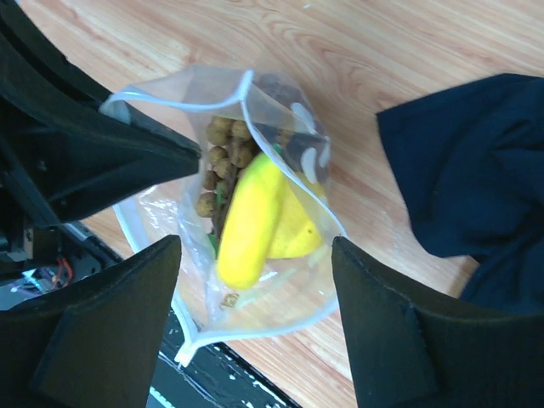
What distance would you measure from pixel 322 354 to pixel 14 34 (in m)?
0.406

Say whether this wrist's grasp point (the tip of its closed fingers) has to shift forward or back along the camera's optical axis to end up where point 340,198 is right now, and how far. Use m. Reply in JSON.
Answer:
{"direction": "forward", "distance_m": 0.233}

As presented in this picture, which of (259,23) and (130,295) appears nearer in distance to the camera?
(130,295)

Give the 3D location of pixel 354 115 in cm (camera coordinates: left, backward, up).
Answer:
(-9.5, -37.2, 9.8)

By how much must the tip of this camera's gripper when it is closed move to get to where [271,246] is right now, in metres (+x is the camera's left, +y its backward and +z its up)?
(-0.008, -0.105, -0.015)

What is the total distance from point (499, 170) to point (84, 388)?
0.361m

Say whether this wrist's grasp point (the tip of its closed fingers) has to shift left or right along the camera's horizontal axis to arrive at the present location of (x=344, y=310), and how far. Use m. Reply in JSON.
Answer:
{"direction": "right", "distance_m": 0.035}

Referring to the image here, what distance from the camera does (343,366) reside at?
39.2 centimetres

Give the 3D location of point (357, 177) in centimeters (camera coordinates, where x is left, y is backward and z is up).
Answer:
(-10.0, -37.5, 2.8)

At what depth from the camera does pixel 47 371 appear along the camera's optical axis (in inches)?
2.41

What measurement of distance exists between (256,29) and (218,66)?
0.064 metres

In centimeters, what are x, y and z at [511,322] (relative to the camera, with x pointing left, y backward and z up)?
(-3.1, -4.2, -1.5)

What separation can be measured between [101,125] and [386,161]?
11.91 inches

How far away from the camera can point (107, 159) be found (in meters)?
0.159

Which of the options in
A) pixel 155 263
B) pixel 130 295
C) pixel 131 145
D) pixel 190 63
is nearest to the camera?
pixel 130 295

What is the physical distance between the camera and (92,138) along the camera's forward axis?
0.133 meters

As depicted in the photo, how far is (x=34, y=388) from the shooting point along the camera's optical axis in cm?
6.2

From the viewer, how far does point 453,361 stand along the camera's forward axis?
0.055 meters

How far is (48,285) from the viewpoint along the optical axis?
20.63 inches

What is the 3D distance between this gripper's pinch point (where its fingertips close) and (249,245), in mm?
86

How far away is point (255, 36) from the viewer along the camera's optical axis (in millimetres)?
401

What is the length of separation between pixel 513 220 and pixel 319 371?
272 millimetres

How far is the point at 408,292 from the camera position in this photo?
0.084 m

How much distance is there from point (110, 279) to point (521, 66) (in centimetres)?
40.4

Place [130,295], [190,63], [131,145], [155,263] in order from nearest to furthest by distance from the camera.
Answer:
[130,295] < [155,263] < [131,145] < [190,63]

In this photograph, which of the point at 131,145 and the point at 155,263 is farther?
the point at 131,145

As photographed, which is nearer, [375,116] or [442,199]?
[442,199]
